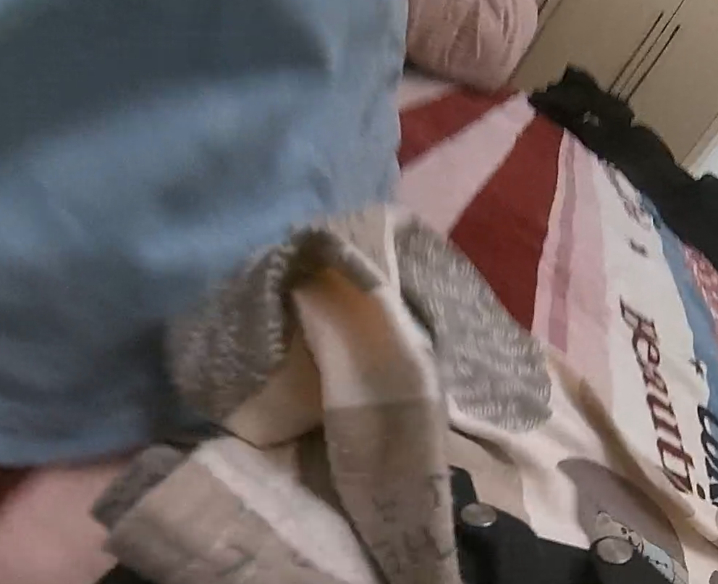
- pixel (440, 198) depth from viewpoint: 13 inches.
- pixel (610, 163) → pixel (440, 198) length: 28 inches.
- farther of pixel (610, 163) and pixel (35, 217): Pixel (610, 163).
- range pixel (707, 272) to pixel (119, 11): 36 inches.
- more remote of pixel (119, 11) and pixel (449, 106): Pixel (449, 106).
